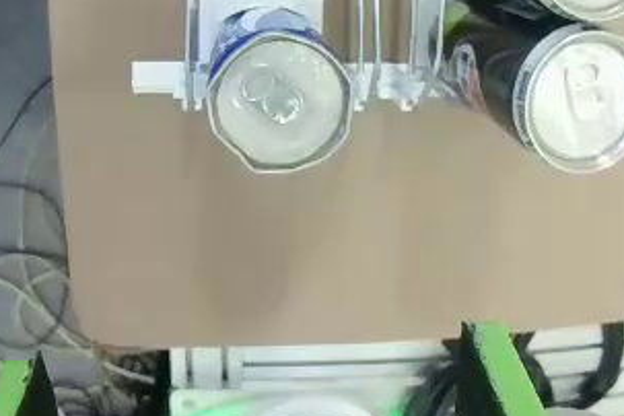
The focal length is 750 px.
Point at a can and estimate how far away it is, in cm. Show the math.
Location: (279, 87)
Opposite edges: (209, 89), (351, 89)
Span in pixels = 351 - 209 = 142 px
Actual span ≈ 5.0 cm
Depth = focal length * actual span / span in pixels = 750 * 5.0 / 142 = 26.4 cm
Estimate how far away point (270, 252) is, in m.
0.433
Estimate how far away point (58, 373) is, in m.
1.447
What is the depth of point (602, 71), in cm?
25.3
